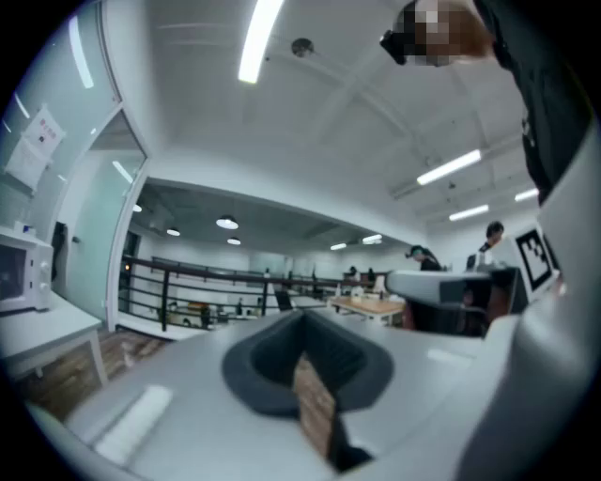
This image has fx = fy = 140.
1. How much more remote from the camera is the point at (324, 237) than the point at (420, 274)?
A) 38.6 feet
B) 25.7 feet
C) 17.1 feet
B) 25.7 feet
2. Distance of the point at (425, 205) from the lens?
A) 5.9 feet
B) 12.6 feet
C) 56.8 feet
D) 26.8 feet
B) 12.6 feet
3. How far into the scene is the point at (252, 144), counting from the camera?
A) 4.2 feet
B) 6.8 feet
B) 6.8 feet
4. How far apart are the point at (252, 144) and the point at (420, 274) in real space, point to point?
A) 6.0 feet
B) 9.1 feet
B) 9.1 feet
5. Nearer to camera: the point at (341, 193), or the point at (367, 296)?
A) the point at (367, 296)
B) the point at (341, 193)
A) the point at (367, 296)
6. Give the depth of the point at (399, 147) relative to the camera.
A) 16.5 feet
B) 7.6 feet
B) 7.6 feet
